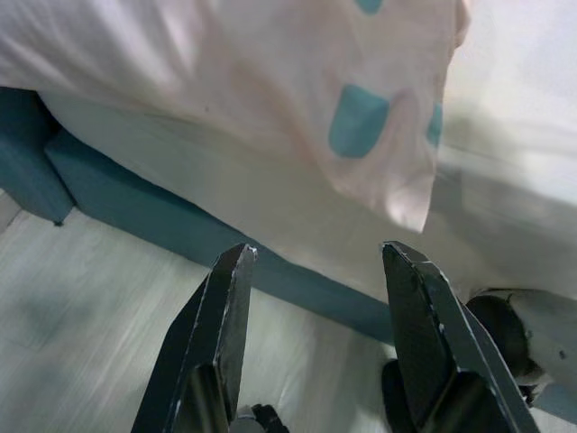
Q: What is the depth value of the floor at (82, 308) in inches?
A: In camera coordinates, the floor at (82, 308) has a depth of 23.7 in.
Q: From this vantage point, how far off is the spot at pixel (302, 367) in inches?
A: From where the picture was taken, the spot at pixel (302, 367) is about 24.5 in away.
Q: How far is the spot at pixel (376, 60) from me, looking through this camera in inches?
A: In this image, the depth of the spot at pixel (376, 60) is roughly 9.2 in.
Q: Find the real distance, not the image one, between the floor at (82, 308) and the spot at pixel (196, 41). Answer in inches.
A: From the floor at (82, 308) to the spot at pixel (196, 41) it is 21.0 in.
